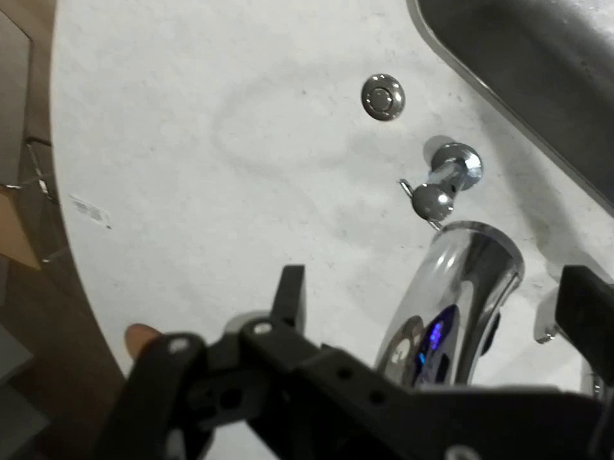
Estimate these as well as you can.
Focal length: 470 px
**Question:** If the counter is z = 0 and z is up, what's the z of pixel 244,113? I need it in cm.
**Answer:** 0 centimetres

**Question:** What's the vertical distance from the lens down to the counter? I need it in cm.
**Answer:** 43 centimetres

